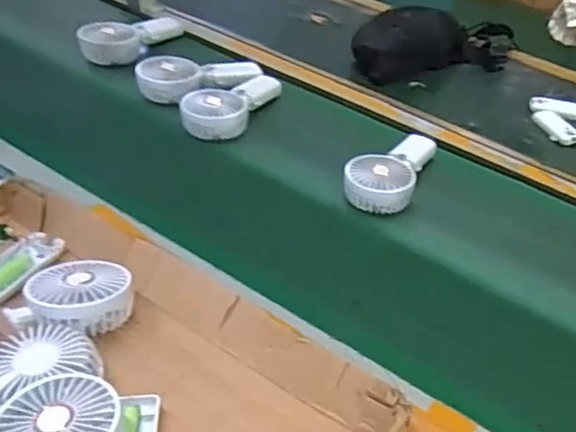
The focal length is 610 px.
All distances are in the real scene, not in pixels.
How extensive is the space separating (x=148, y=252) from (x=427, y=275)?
11.76 inches

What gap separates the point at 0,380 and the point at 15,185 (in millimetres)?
261

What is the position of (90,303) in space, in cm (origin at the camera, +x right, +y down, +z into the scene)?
(-17.3, 8.1, 58.6)

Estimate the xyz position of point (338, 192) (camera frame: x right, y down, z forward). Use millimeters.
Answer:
(69, -29, 797)

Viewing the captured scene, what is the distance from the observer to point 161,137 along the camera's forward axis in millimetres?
898

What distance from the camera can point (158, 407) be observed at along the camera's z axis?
53.5 centimetres

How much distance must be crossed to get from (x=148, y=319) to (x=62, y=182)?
26.5 centimetres

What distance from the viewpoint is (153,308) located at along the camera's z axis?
63.9 cm

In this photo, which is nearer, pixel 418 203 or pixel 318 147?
pixel 418 203

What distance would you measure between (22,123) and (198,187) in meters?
0.293

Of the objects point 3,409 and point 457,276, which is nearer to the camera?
point 3,409

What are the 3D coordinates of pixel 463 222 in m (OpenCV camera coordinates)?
(0.224, 0.008, 0.750)

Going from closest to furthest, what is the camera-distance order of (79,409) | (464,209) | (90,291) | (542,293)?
(79,409), (90,291), (542,293), (464,209)

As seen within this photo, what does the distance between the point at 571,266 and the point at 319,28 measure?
0.746m

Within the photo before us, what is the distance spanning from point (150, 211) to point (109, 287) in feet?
0.575

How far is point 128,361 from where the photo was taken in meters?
0.594

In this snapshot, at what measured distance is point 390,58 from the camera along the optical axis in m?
1.023

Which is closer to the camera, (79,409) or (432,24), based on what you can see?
(79,409)

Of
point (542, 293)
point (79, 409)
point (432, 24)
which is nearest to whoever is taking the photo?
point (79, 409)

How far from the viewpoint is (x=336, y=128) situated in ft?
3.012

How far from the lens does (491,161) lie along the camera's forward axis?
0.833 m

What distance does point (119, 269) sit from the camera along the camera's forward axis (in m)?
0.624

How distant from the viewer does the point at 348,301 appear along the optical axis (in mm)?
657
